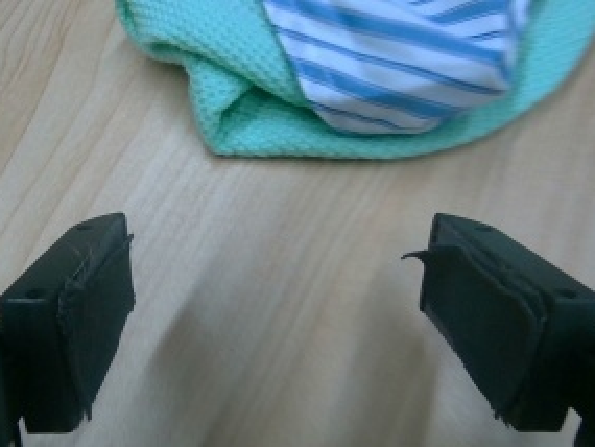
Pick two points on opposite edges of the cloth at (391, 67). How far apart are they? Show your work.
Physical size ≈ 5.7 cm
Opposite edges: (293, 67), (514, 67)
Size in the image = 514 - 293 = 221 px
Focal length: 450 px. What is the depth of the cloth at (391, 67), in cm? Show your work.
Distance from the camera = focal length × physical size / size in the image = 450 × 5.7 / 221 = 11.6 cm
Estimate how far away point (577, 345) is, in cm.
6.8
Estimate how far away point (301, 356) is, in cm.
11.3
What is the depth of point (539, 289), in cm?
6.9
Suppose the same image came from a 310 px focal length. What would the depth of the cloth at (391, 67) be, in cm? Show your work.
Distance from the camera = focal length × physical size / size in the image = 310 × 5.7 / 221 = 8.0 cm
